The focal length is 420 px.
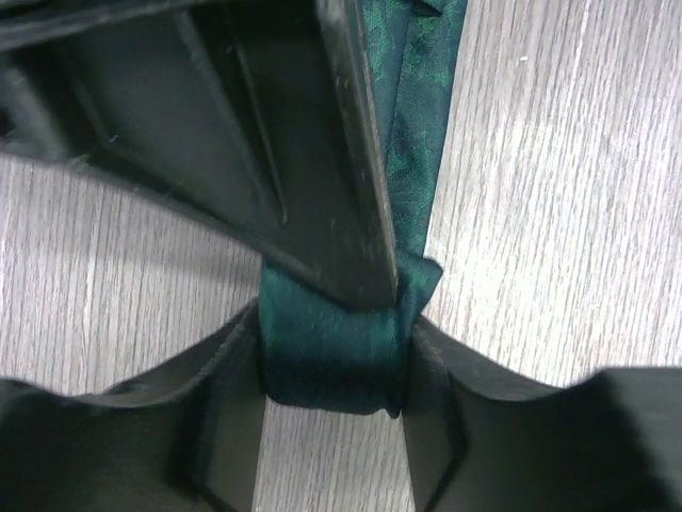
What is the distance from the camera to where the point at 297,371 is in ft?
0.37

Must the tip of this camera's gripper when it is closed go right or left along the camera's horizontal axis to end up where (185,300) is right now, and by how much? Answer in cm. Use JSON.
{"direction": "left", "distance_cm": 5.6}

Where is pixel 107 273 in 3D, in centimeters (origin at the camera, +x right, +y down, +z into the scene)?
(-9.0, 0.6, 15.9)

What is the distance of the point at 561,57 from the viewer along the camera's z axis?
0.15m

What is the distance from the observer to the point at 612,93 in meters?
0.15

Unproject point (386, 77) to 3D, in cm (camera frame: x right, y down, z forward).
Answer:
(1.2, -5.0, 11.6)

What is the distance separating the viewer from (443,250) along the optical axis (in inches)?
6.02

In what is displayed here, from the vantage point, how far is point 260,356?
0.390ft

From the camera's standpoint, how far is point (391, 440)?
0.512 ft

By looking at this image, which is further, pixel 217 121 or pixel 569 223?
pixel 569 223

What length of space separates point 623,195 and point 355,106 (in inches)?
4.97

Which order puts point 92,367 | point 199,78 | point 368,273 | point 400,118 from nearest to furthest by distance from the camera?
point 199,78, point 368,273, point 400,118, point 92,367

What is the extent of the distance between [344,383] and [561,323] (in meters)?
0.09

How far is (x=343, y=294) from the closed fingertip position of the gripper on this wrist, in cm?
4.1

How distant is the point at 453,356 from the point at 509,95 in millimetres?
106

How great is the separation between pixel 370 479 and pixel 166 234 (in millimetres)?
120

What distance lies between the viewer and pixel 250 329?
0.11m

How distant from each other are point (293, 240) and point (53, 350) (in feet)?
0.41

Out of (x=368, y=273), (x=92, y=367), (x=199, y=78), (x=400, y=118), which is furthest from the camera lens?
(x=92, y=367)

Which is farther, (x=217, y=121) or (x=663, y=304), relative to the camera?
(x=663, y=304)

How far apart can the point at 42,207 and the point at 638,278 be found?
225 mm

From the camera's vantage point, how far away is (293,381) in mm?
114

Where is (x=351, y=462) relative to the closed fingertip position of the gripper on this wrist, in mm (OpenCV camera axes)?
(7, 59, 8)

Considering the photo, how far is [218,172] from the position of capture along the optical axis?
8.7 centimetres

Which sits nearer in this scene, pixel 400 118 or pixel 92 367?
pixel 400 118

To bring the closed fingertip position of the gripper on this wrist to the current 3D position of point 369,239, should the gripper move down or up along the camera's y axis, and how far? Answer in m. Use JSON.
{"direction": "up", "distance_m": 0.023}

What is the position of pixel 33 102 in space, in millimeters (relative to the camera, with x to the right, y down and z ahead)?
(-55, -27, 73)
